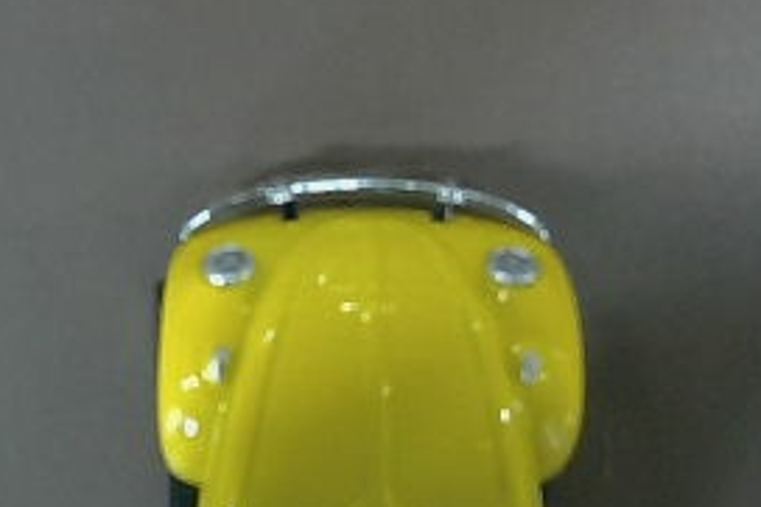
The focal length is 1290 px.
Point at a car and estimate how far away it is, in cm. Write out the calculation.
Location: (370, 365)
Endpoints: (197, 505), (541, 505)
Span in pixels = 541 − 197 = 344 px
Real span ≈ 3.7 cm
Distance = focal length × real span ÷ span in pixels = 1290 × 3.7 ÷ 344 = 13.9 cm
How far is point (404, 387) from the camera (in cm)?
14.6
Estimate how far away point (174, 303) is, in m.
0.15
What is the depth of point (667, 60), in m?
0.16
